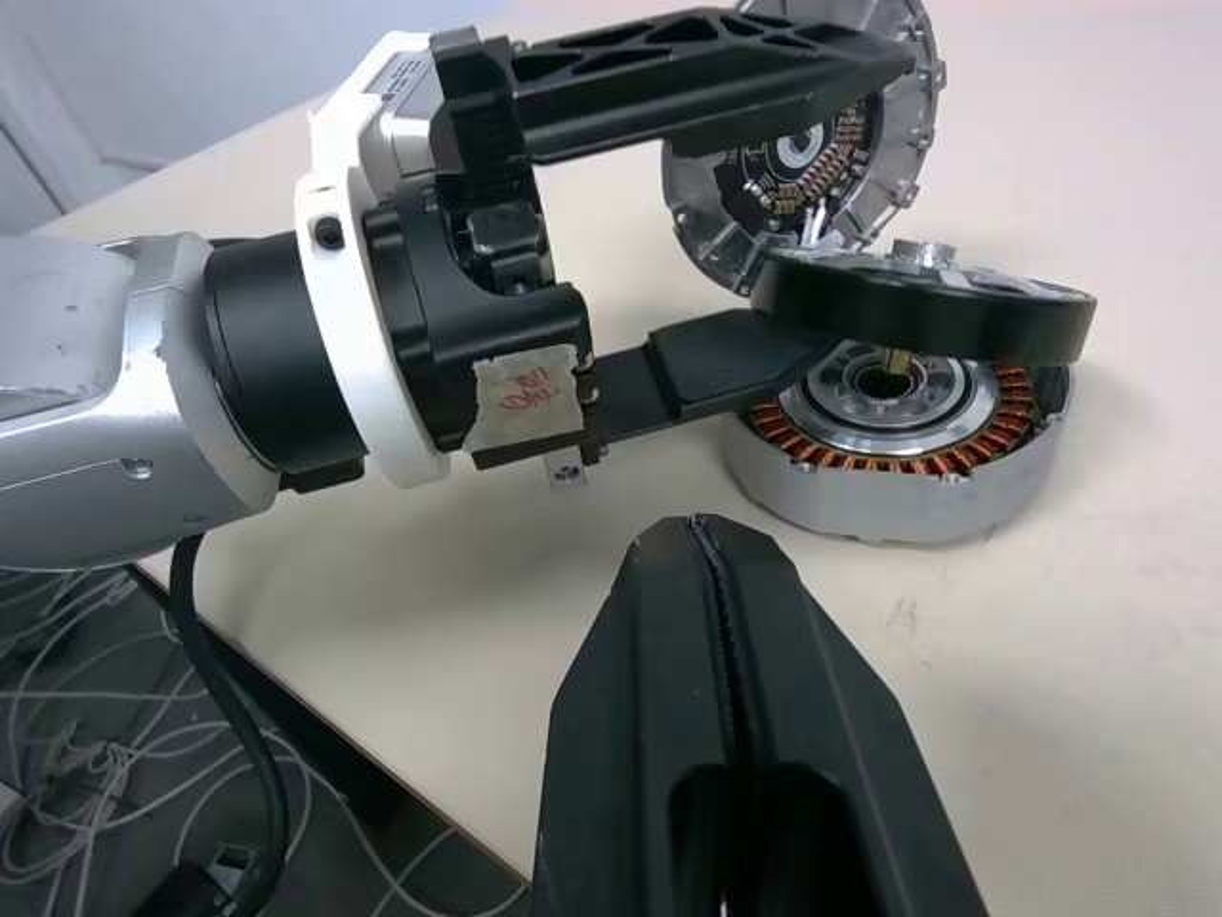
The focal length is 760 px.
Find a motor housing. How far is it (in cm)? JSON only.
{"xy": [900, 442], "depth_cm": 19.0}
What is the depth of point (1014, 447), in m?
0.182
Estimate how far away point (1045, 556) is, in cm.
18.8
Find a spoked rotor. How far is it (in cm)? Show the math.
Pixel: (930, 314)
Opposite edges: (763, 266), (1087, 331)
Size in the image = √((1087 - 763)² + (331 - 266)²) = 330 px
True size ≈ 7.0 cm
Distance = focal length × true size / size in the image = 760 × 7.0 / 330 = 16.1 cm
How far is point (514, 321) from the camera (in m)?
0.130
